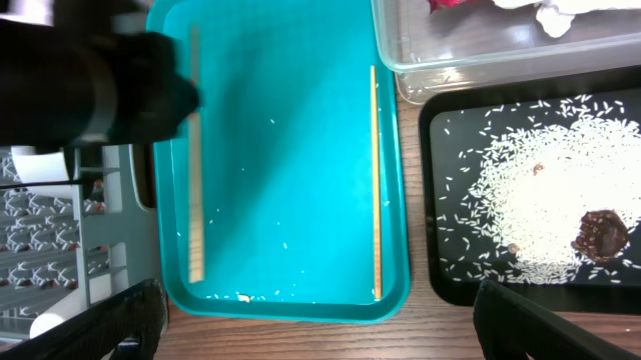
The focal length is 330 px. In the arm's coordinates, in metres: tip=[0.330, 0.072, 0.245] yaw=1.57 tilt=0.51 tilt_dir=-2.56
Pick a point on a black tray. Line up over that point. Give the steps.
Black tray: at (597, 298)
Spot straight below the gripper: (390, 212)
Error right in the picture ≈ 0.172 m
Error up in the picture ≈ -0.066 m
Picture right, in the arm's axes = (cos(yaw), sin(yaw)) = (cos(1.57), sin(1.57)) = (0.001, 1.000)
Picture up, in the arm's axes = (-sin(yaw), cos(yaw)) = (-1.000, 0.001)
Move = error right * picture right + error up * picture up = 0.172 * (0.001, 1.000) + (-0.066) * (-1.000, 0.001) = (0.066, 0.172) m
New position = tip + move = (0.330, 0.072) + (0.066, 0.172) = (0.396, 0.244) m
Length of the move = sqrt(0.066^2 + 0.172^2) = 0.184 m
Lined up to begin with (within 0.02 m)? 0.184 >= 0.02, so no
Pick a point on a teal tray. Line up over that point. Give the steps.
Teal tray: at (287, 49)
Spot straight below the gripper: (390, 212)
Error right in the picture ≈ -0.115 m
Error up in the picture ≈ 0.180 m
Picture right, in the arm's axes = (cos(yaw), sin(yaw)) = (cos(1.57), sin(1.57)) = (0.001, 1.000)
Picture up, in the arm's axes = (-sin(yaw), cos(yaw)) = (-1.000, 0.001)
Move = error right * picture right + error up * picture up = -0.115 * (0.001, 1.000) + 0.180 * (-1.000, 0.001) = (-0.180, -0.115) m
New position = tip + move = (0.330, 0.072) + (-0.180, -0.115) = (0.150, -0.043) m
Length of the move = sqrt((-0.180)^2 + (-0.115)^2) = 0.214 m
Lined up to begin with (within 0.02 m)? 0.214 >= 0.02, so no
